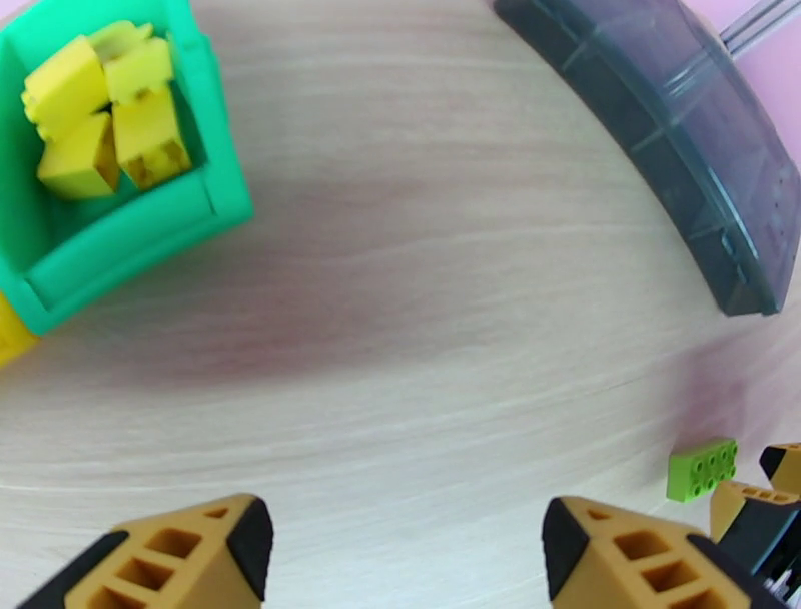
hand lateral shift for the green lego at pixel (696, 470): Right by 18.0 centimetres
depth of the green lego at pixel (696, 470): 19.8 centimetres
